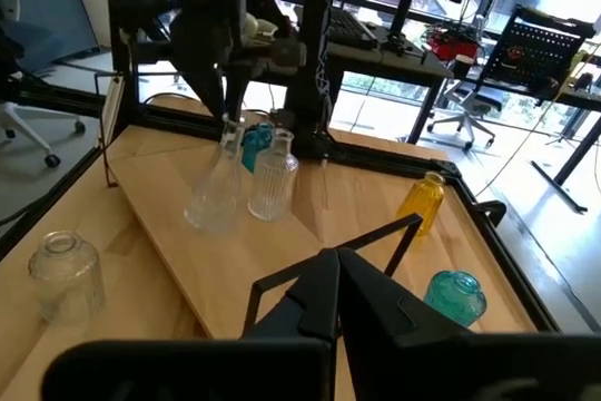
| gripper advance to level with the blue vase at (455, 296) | 26.2 cm. |
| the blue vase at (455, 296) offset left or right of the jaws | Right 16.6 cm. |
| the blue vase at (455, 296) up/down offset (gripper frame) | Down 19.9 cm. |
